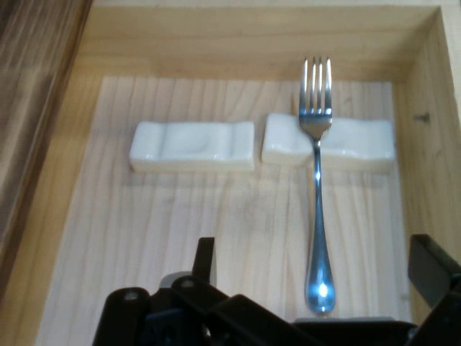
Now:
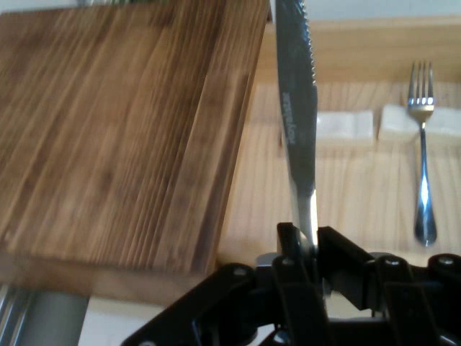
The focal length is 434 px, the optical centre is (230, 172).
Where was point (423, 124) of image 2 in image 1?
[318, 142]
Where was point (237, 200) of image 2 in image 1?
[63, 257]
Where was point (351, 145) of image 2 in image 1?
[226, 171]
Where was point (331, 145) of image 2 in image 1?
[200, 168]
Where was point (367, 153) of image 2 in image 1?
[247, 180]
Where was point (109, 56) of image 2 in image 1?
out of view
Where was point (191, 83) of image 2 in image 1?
out of view
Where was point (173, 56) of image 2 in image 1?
out of view
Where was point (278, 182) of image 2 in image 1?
[125, 225]
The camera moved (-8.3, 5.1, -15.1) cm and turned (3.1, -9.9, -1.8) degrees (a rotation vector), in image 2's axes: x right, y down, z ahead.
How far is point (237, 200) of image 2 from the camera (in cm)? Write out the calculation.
Match in image 1: (63, 257)
Lens distortion: small
With the camera's turn undone = (63, 257) rotated by (-3.1, 9.9, 1.8) degrees = (140, 273)
Disparity in x = 140 - 237 = -97 px
Pixels from centre = 140 - 230 = -90 px
Depth = (focal length · move right - pixels from centre · move ahead) / disparity = (434 · (-8.3) - (-90) · (-15.1)) / (-97) = (-3602.2 - 1359) / (-97) = -4961.2 / (-97) = 51.1 cm
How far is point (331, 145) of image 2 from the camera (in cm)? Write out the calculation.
Match in image 1: (200, 168)
Lens distortion: small
With the camera's turn undone = (200, 168) rotated by (-3.1, 9.9, 1.8) degrees = (275, 192)
Disparity in x = 275 - 331 = -56 px
Pixels from centre = 275 - 230 = 45 px
Depth = (focal length · move right - pixels from centre · move ahead) / disparity = (434 · (-8.3) - 45 · (-15.1)) / (-56) = (-3602.2 - (-679.5)) / (-56) = -2922.7 / (-56) = 52.2 cm
